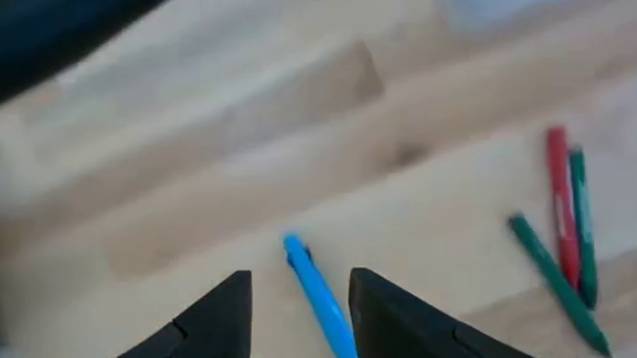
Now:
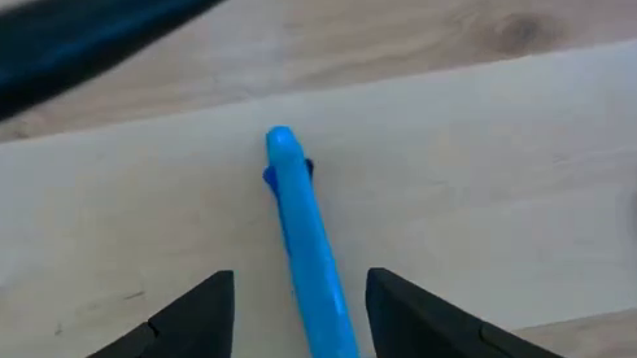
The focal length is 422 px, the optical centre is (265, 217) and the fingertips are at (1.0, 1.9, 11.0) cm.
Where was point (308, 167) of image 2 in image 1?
[307, 252]
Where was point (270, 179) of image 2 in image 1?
[290, 261]
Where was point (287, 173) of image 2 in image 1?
[297, 256]
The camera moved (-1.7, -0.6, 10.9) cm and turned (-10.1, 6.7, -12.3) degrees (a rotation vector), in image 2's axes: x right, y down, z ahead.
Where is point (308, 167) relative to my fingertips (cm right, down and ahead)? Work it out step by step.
Same point in image 1: (307, 252)
Lens distortion: small
Without the rotation = (307, 252) rotated by (10.1, -6.7, 12.3) degrees = (257, 181)
Parallax in x = 257 - 308 = -51 px
Pixels from centre = 257 - 265 = -8 px
Depth = (focal length × move right - pixels from centre × move ahead) / parallax = (422 × (-1.7) - (-8) × 10.9) / (-51) = (-717.4 - (-87.2)) / (-51) = -630.2 / (-51) = 12.4 cm
Right of the camera = (x - centre x) × depth / focal length = (308 - 265) × 12.4 / 422 = 1.3 cm
Down from the camera = (y - centre y) × depth / focal length = (167 - 217) × 12.4 / 422 = -1.5 cm
Offset = (right, down, depth) - fingertips = (1.3, -1.5, 12.4) - (1.0, 1.9, 11.0) = (0.3, -3.4, 1.4) cm
Between the fingers? no
